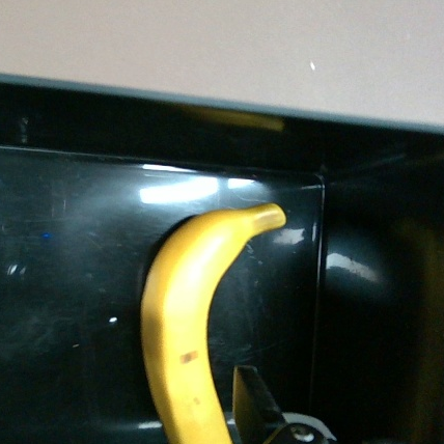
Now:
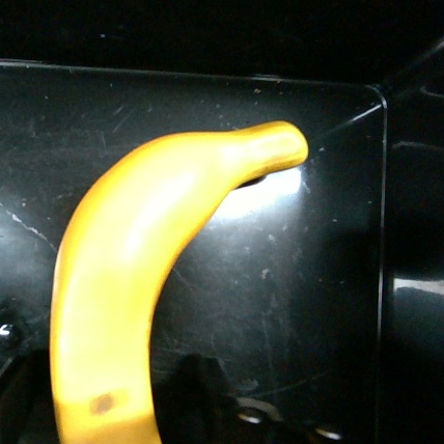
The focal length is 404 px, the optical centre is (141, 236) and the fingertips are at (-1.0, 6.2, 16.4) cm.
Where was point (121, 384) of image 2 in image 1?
[194, 348]
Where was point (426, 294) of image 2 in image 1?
[343, 268]
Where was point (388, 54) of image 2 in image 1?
[328, 166]
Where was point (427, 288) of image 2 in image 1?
[343, 266]
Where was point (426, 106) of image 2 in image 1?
[347, 193]
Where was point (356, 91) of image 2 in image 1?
[306, 176]
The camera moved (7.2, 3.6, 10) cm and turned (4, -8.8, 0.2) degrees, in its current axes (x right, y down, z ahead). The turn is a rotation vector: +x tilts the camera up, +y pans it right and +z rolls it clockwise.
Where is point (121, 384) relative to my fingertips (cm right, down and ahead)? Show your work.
In image 1: (194, 348)
Lens distortion: small
Corrected for the turn = (194, 348) rotated by (-4, 8.8, -0.2) degrees = (261, 383)
Disparity in x = 261 - 121 = 140 px
Pixels from centre = 261 - 141 = 120 px
Depth = (focal length * move right - pixels from centre * move ahead) / disparity = (404 * 7.2 - 120 * 10) / 140 = (2908.8 - 1200) / 140 = 1708.8 / 140 = 12.2 cm
Right of the camera = (x - centre x) * depth / focal length = (121 - 141) * 12.2 / 404 = -0.6 cm
Down from the camera = (y - centre y) * depth / focal length = (384 - 236) * 12.2 / 404 = 4.5 cm
Offset = (right, down, depth) - fingertips = (-0.6, 4.5, 12.2) - (-1.0, 6.2, 16.4) = (0.4, -1.7, -4.2) cm
Between the fingers? no
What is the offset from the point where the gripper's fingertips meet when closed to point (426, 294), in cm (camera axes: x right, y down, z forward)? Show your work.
In image 1: (343, 268)
Lens distortion: small
Corrected for the turn = (343, 268) rotated by (-4, 8.8, -0.2) degrees = (430, 300)
Disparity in y = 300 - 294 = 6 px, too small to triangulate
Depth ~ 14.5 cm
Right of the camera ~ 10.4 cm
Down from the camera ~ 2.1 cm
Offset = (right, down, depth) - fingertips = (10.4, 2.1, 14.5) - (-1.0, 6.2, 16.4) = (11.4, -4.1, -1.9) cm
Between the fingers? no
